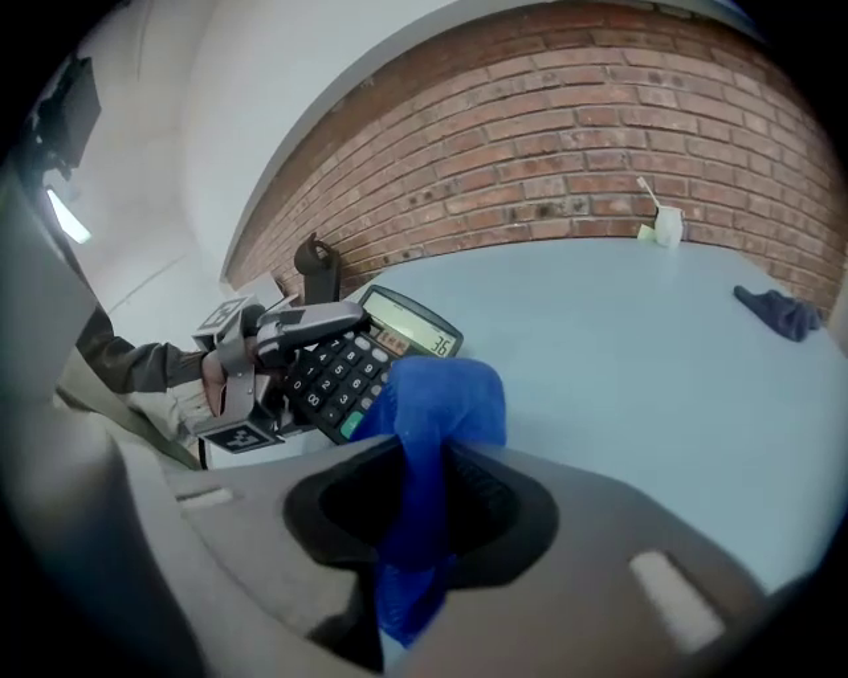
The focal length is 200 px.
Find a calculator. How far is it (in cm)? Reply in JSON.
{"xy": [334, 382], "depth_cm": 16.7}
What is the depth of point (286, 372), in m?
0.17
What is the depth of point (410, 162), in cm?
53.0
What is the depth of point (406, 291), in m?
0.50
